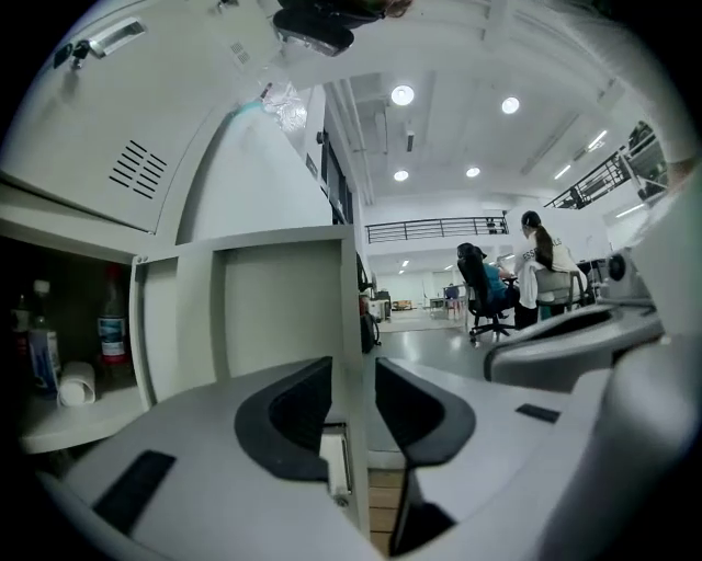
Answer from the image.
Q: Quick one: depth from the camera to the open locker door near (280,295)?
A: 0.13m
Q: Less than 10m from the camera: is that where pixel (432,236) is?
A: Yes
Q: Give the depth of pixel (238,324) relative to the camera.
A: 0.14m
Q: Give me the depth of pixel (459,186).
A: 5.30m
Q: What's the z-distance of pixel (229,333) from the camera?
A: 0.14m
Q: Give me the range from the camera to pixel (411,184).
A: 5.53m
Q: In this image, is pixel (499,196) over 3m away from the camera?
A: Yes
